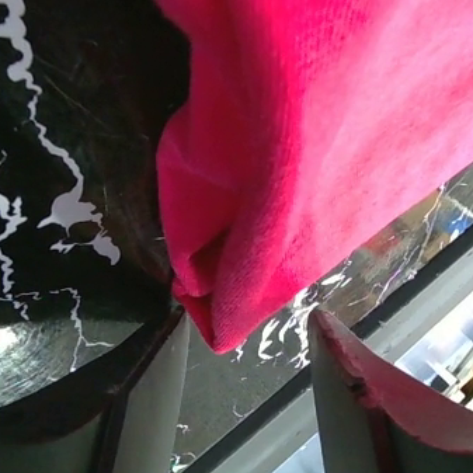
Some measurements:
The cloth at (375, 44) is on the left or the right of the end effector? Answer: Right
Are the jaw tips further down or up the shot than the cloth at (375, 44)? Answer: Down
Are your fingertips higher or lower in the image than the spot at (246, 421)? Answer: Higher
